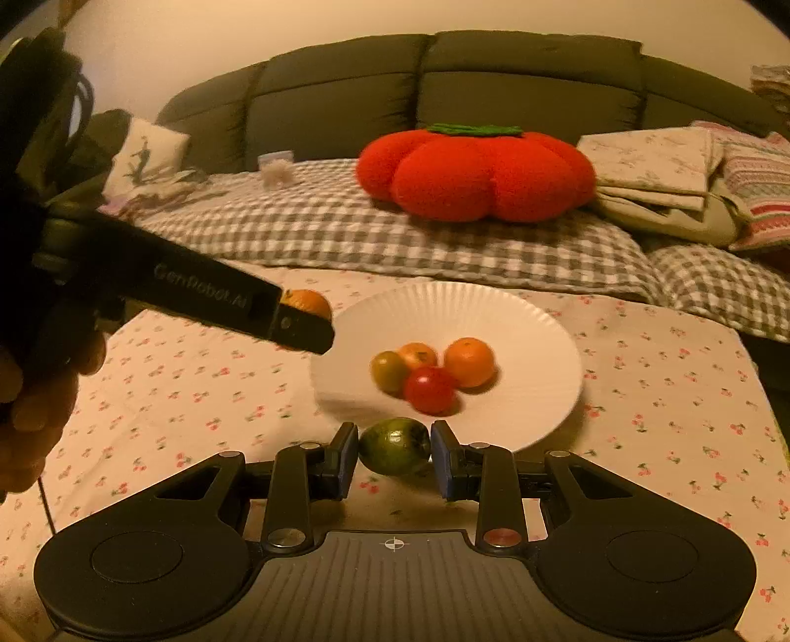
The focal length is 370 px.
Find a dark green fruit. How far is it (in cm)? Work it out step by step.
Location: (396, 447)
Endpoints: (394, 418), (394, 475)
Apparent span = 475 - 418 = 57 px
Physical span ≈ 2.1 cm
Depth = focal length * physical span / apparent span = 370 * 2.1 / 57 = 13.6 cm
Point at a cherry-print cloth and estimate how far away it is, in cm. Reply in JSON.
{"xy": [673, 411], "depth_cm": 25.2}
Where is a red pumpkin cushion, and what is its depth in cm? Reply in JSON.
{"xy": [443, 172], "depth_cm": 40.5}
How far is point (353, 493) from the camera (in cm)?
23.1
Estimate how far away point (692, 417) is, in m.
0.24
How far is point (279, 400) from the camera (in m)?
0.30
